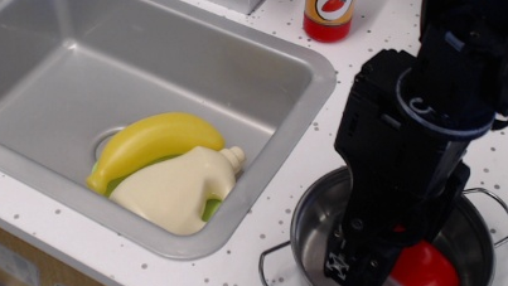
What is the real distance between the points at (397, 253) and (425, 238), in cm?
6.7
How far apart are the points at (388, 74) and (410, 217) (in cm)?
10.6
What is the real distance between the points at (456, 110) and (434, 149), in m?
0.023
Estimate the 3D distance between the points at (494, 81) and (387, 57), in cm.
5.1
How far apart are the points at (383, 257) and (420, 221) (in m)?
0.074
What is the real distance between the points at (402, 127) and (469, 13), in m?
0.053
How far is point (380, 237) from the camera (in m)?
0.324
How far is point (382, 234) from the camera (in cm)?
32.5
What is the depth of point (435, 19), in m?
0.284
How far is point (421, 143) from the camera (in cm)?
30.7
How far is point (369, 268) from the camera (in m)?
0.328
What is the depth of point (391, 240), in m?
0.325
